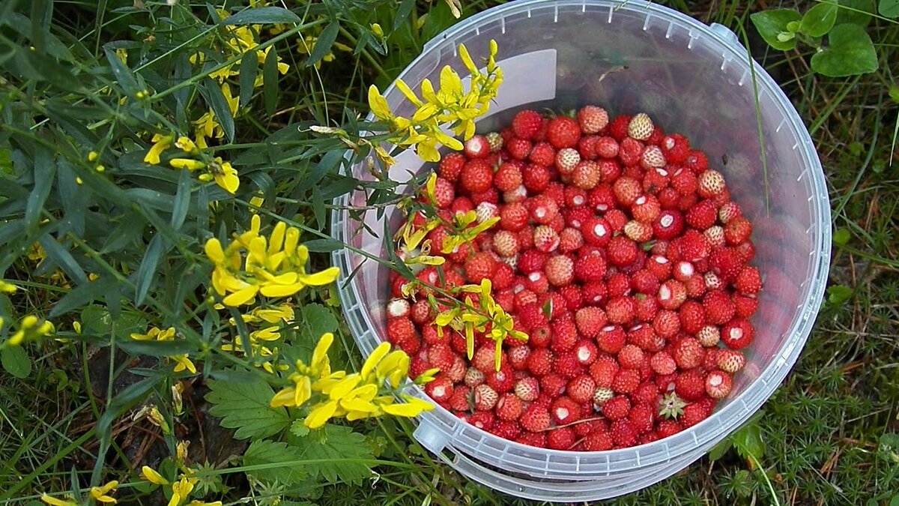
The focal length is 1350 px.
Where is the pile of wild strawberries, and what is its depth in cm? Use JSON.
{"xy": [588, 283], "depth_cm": 56.3}
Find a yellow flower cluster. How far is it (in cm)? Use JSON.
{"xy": [350, 386], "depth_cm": 36.8}
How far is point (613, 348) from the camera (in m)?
0.553
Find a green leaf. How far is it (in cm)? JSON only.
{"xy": [246, 408], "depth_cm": 50.5}
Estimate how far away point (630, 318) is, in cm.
55.8
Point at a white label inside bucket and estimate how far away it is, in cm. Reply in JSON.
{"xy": [524, 79], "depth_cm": 56.6}
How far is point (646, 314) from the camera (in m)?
0.559
